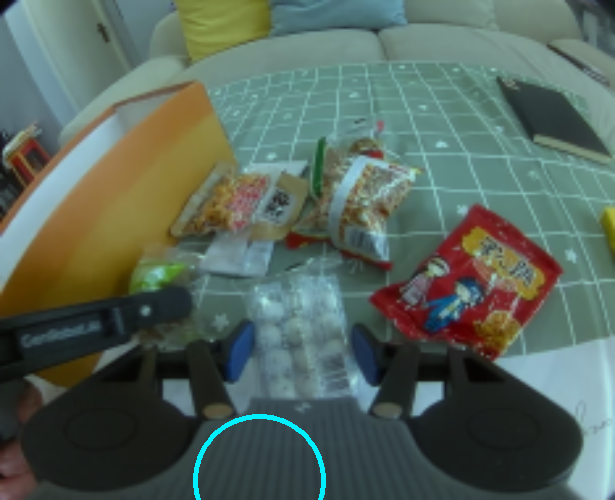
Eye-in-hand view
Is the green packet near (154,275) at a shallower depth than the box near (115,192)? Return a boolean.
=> True
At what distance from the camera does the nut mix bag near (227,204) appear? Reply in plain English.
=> 231 mm or so.
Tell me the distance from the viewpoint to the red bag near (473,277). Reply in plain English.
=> It's about 154 mm away.
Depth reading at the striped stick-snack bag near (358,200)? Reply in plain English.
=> 181 mm.
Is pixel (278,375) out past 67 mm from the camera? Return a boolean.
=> True
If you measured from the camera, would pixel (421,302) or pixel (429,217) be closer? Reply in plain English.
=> It looks like pixel (421,302) is nearer.
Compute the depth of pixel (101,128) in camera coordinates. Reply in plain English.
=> 310 mm from the camera.
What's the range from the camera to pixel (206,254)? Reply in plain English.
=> 235 mm.
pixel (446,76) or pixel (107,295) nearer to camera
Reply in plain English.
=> Pixel (107,295) is closest.
